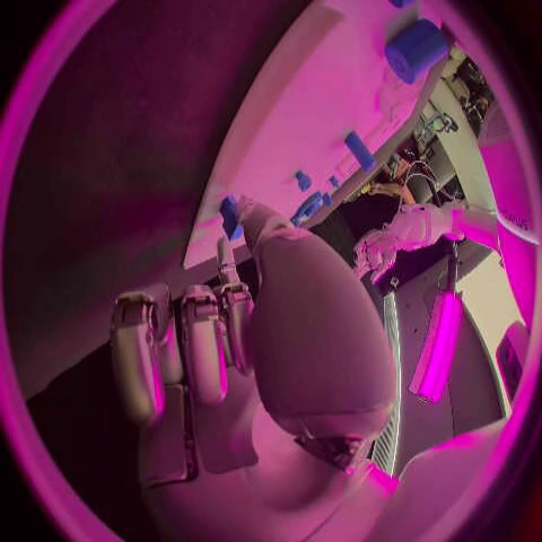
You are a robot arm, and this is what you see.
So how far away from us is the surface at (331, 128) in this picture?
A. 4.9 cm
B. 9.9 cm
B. 9.9 cm

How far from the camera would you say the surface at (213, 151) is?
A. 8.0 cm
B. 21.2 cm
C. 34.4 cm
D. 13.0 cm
A. 8.0 cm

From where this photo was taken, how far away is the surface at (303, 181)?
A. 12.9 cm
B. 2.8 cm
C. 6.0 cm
A. 12.9 cm

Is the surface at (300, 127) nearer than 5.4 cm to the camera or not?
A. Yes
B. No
B. No

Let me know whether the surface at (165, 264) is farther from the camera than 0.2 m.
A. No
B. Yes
A. No

